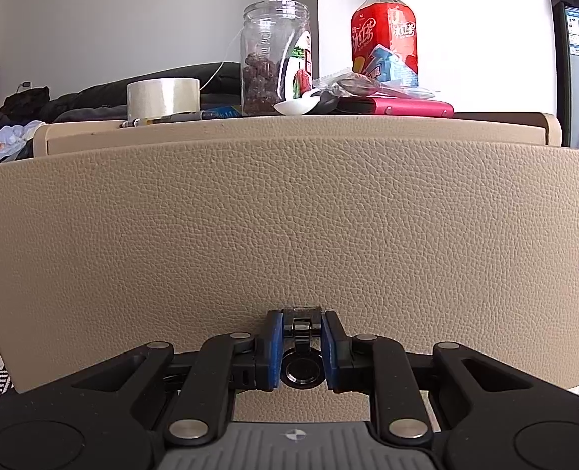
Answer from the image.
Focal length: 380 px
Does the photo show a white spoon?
Yes.
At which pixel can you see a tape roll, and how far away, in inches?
column 163, row 95, 15.3 in
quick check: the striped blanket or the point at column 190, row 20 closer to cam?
Not visible.
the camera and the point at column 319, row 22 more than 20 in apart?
Yes.
